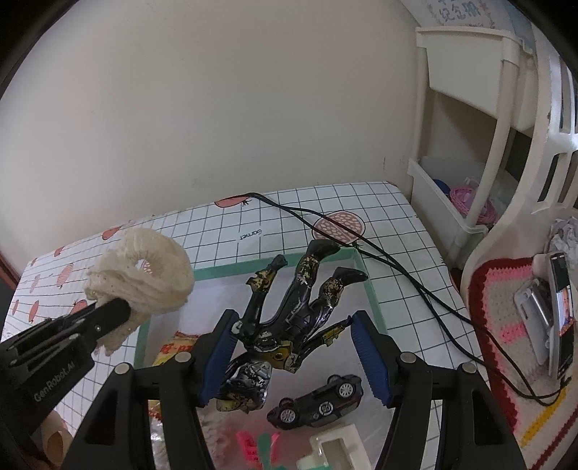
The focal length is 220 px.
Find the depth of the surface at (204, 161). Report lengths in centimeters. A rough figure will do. 38 centimeters
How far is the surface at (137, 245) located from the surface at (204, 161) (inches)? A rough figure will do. 12 inches
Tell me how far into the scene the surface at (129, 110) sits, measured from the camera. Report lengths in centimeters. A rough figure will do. 26 centimeters
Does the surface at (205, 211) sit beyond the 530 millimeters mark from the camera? No
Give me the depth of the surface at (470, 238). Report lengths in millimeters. 243 millimeters
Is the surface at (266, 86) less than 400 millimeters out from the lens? Yes
